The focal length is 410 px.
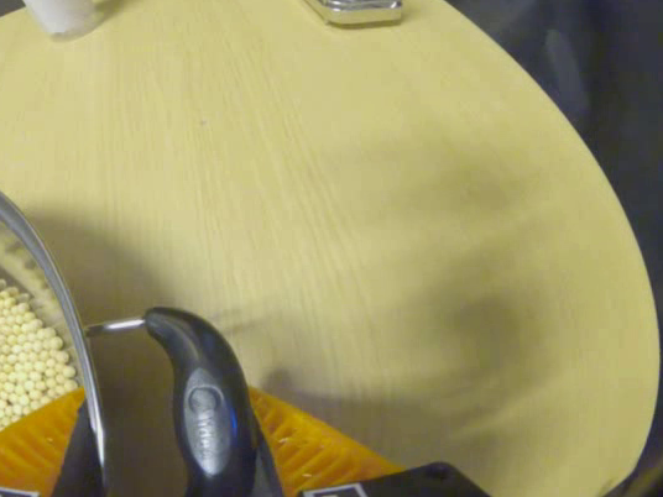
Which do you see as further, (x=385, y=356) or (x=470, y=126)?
(x=470, y=126)

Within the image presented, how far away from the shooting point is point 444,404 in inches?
6.79

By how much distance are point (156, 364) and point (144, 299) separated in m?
0.04

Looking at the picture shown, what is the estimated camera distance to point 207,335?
10.8cm

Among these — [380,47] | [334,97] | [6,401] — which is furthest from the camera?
[380,47]

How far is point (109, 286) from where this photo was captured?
0.18 meters

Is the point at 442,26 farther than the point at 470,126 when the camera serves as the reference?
Yes

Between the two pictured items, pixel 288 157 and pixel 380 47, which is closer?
pixel 288 157

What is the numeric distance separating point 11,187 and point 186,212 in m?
0.13

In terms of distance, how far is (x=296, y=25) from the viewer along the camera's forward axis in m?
0.29

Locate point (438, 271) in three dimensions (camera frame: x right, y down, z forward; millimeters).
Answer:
(56, 13, 200)

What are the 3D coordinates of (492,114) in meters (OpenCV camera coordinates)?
(0.124, -0.098, 0.254)

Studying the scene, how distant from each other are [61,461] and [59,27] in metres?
0.40

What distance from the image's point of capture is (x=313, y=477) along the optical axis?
9.0 centimetres

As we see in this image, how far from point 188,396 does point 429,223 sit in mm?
157

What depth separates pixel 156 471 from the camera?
142 millimetres

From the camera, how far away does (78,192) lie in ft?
0.67

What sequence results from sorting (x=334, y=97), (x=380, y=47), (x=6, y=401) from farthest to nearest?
(x=380, y=47)
(x=334, y=97)
(x=6, y=401)

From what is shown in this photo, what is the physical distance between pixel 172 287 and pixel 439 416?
0.15m

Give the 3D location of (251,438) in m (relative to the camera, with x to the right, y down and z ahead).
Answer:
(-0.017, 0.059, 0.099)

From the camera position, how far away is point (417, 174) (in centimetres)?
22.5

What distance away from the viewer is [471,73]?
27.2 centimetres

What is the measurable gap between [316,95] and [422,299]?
0.16m
